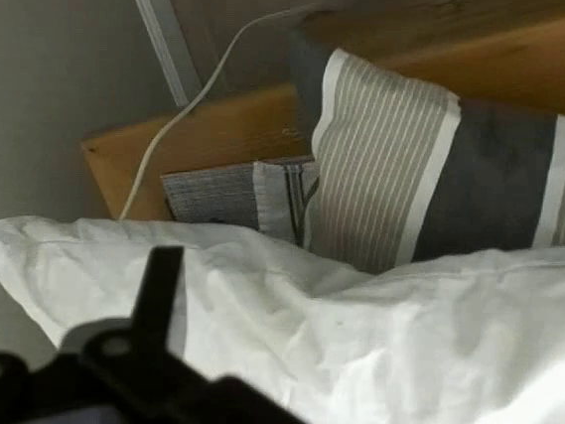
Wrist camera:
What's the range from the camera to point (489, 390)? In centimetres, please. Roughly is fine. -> 38
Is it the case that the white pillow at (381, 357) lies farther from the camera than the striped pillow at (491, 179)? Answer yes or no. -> no
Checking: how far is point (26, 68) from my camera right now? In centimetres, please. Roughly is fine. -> 108
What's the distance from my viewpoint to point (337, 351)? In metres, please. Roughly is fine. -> 0.40
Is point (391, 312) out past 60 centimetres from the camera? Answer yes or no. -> no
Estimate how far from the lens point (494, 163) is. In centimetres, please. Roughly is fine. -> 46
